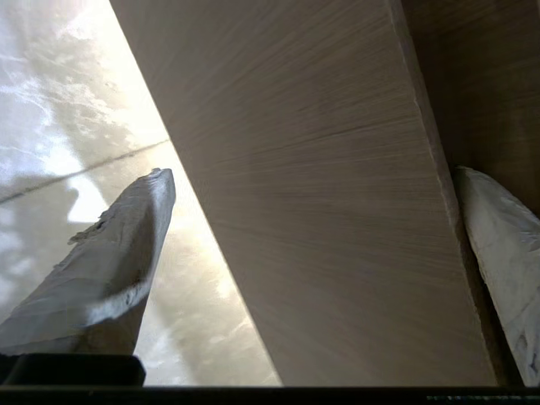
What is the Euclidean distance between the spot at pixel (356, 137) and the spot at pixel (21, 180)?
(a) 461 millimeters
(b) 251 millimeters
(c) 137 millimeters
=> (a) 461 millimeters
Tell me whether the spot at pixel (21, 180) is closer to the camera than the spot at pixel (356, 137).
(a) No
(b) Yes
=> (a) No
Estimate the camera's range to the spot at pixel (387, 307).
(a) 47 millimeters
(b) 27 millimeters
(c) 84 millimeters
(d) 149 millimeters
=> (d) 149 millimeters
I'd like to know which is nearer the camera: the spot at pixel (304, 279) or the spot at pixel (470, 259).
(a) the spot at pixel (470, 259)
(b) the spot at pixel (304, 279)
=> (a) the spot at pixel (470, 259)
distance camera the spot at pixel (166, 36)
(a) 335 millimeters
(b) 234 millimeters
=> (b) 234 millimeters
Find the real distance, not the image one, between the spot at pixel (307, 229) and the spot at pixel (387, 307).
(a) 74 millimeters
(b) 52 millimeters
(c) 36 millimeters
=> (b) 52 millimeters
